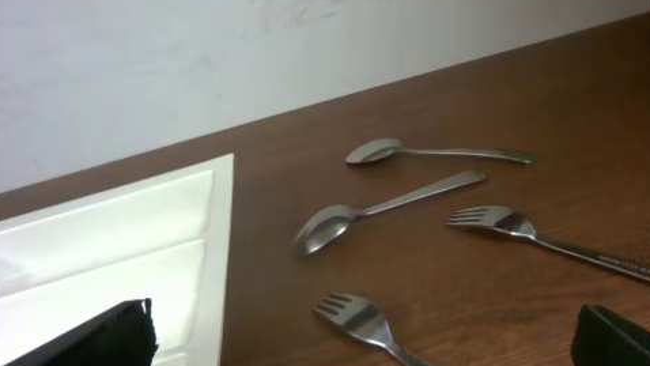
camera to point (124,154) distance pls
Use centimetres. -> ~62.4 cm.
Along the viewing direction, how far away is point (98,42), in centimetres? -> ~54.1 cm.
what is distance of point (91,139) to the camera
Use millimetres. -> ~608 mm.
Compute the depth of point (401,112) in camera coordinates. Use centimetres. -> ~55.1 cm.
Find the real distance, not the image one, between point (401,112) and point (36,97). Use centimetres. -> ~45.6 cm.
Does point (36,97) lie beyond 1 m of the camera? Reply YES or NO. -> NO.
